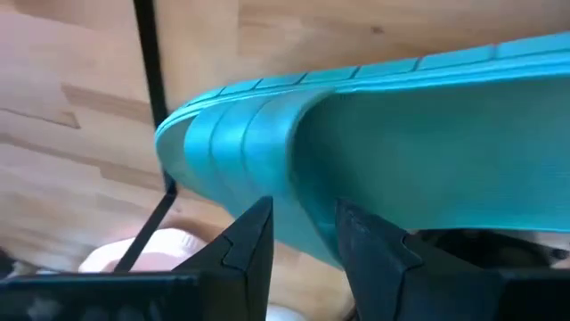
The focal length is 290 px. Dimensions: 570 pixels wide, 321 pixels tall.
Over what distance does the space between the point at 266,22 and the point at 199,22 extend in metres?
0.04

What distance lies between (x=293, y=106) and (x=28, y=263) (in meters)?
0.58

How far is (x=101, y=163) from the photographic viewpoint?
25.7cm

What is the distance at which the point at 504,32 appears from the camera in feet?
0.43

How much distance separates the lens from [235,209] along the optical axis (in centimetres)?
16.3

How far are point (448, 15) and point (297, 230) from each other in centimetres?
12.1

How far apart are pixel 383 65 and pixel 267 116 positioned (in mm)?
57

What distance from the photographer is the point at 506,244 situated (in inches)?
6.70

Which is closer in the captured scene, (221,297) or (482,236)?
(221,297)

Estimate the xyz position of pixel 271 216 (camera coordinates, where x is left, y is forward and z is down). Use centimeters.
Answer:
(0.4, 9.2, 1.8)

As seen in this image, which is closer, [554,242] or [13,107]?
[554,242]

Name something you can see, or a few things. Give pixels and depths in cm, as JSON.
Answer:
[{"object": "ribbed strap", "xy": [240, 134], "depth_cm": 13.0}]

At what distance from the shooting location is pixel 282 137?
114 millimetres

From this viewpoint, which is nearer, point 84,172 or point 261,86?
point 261,86

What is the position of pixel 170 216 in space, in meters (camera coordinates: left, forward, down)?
(0.115, 0.294, 0.057)

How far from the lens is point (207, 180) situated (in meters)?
0.15

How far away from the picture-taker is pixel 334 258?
0.454ft

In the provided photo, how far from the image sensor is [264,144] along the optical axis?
0.12 m
